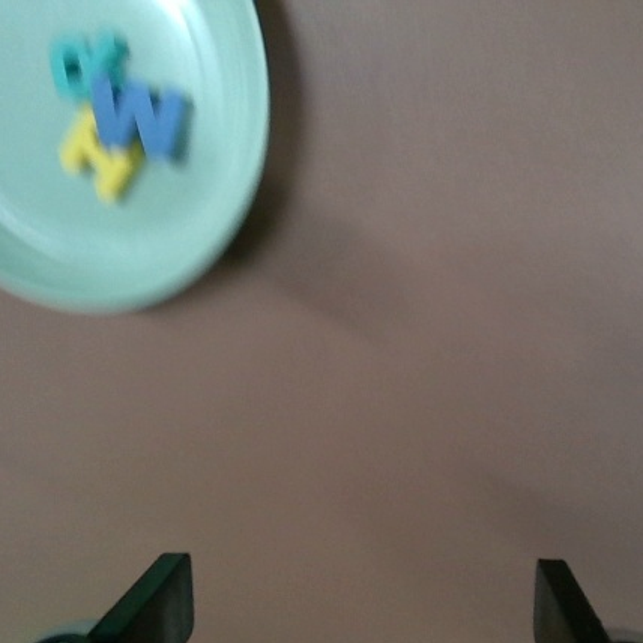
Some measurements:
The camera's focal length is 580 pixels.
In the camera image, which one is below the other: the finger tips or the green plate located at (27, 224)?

The finger tips appear below the green plate located at (27, 224) in the camera image.

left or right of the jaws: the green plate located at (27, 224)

Left!

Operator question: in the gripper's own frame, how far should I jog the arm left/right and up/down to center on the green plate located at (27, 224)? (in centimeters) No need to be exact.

It's 18cm left and 12cm up in the gripper's frame.

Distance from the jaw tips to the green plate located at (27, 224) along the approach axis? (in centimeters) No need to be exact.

Still 13cm.

